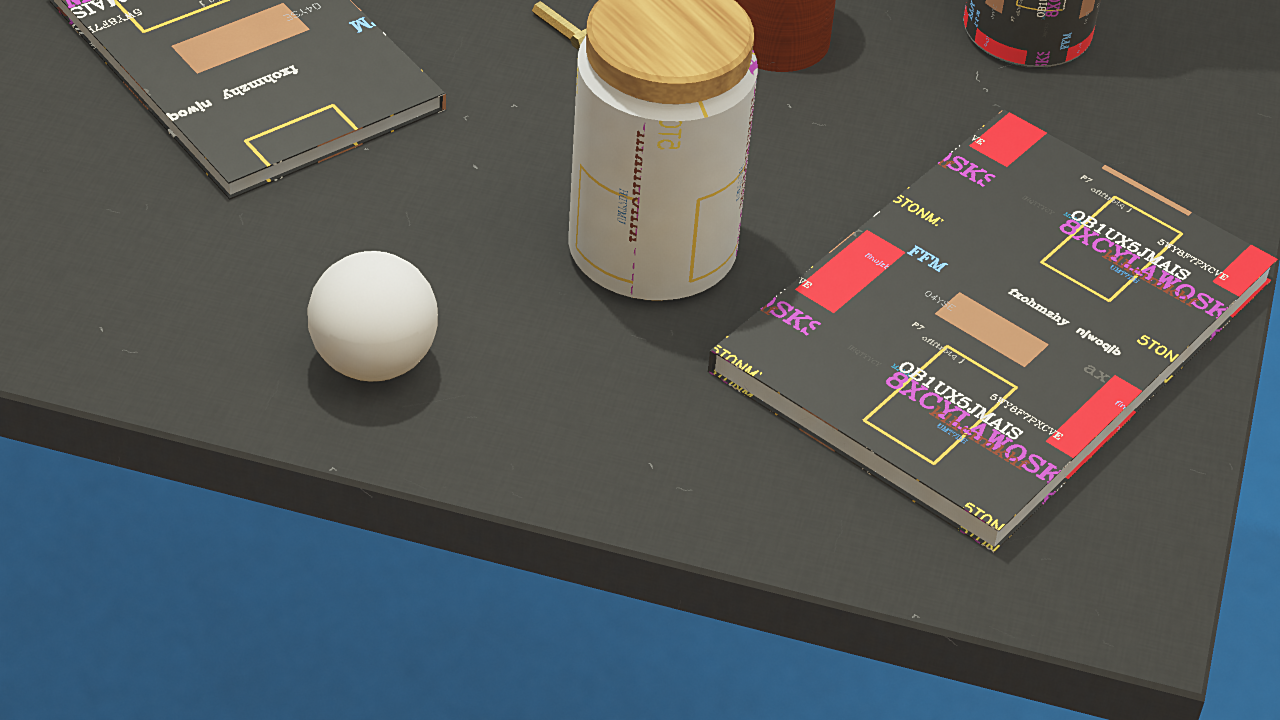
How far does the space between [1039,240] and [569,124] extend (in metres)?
0.235

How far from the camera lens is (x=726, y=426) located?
1183mm

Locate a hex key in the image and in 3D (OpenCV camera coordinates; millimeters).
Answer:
[559, 24], at (-40, -168, 1364)

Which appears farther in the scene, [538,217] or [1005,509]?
[538,217]

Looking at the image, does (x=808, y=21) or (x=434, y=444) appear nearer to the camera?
(x=434, y=444)

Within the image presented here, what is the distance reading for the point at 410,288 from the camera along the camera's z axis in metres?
1.160

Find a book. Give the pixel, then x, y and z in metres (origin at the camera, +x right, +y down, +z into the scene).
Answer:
(993,325), at (0.158, -0.015, 1.216)

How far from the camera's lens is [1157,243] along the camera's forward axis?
126.1 cm

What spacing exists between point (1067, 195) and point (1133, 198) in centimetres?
3.1

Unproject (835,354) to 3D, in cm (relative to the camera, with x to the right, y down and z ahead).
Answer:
(8.6, -0.2, 119.8)

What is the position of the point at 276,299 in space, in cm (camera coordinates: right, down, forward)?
(-16.3, -2.7, 122.2)

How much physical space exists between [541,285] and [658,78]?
0.455 feet

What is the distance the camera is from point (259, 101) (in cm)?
130.1

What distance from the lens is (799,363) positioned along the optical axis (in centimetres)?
119.2

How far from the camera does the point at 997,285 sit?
1.235 m

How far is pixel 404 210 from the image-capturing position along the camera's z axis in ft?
4.163

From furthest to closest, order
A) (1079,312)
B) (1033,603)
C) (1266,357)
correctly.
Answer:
(1266,357), (1079,312), (1033,603)

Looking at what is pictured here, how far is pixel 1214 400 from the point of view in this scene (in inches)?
47.69

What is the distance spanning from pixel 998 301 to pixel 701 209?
0.144 meters
